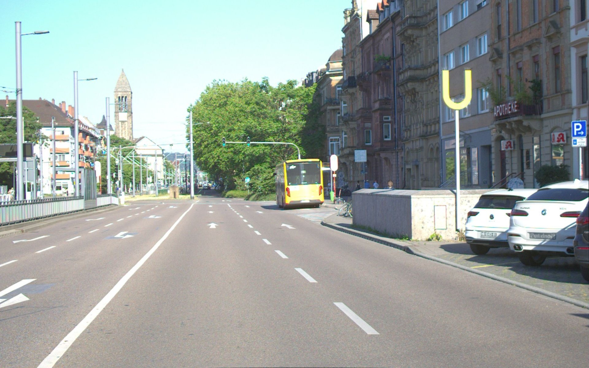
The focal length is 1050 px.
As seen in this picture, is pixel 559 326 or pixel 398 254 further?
pixel 398 254

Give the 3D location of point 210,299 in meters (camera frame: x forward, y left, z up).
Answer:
(14.12, 1.11, -1.59)

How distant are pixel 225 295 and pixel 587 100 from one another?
116 feet

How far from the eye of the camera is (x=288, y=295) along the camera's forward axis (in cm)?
1473

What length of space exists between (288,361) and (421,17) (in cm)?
7171

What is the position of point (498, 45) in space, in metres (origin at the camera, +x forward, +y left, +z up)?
(60.38, -11.80, 7.71)

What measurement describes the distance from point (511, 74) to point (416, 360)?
50147 millimetres

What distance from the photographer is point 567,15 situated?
48658 mm

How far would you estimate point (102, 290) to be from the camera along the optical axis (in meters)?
15.4

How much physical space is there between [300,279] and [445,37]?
6086 cm

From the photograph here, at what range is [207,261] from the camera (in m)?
21.4

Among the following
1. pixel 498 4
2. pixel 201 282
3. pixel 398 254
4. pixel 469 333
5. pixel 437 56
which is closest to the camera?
pixel 469 333

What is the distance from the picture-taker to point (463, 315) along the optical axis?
41.2 feet

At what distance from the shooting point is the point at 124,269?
769 inches

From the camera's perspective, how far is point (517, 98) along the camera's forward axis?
55.7 meters

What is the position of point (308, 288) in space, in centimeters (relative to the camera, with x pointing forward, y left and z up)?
(1578, -24, -161)

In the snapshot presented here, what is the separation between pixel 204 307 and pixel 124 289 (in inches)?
102

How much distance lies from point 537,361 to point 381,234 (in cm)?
2224

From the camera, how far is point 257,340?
10.3 m

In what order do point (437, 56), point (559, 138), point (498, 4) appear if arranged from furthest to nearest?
point (437, 56)
point (498, 4)
point (559, 138)

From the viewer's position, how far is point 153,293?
48.7 ft

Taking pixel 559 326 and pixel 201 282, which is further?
pixel 201 282

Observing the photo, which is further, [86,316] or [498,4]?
[498,4]
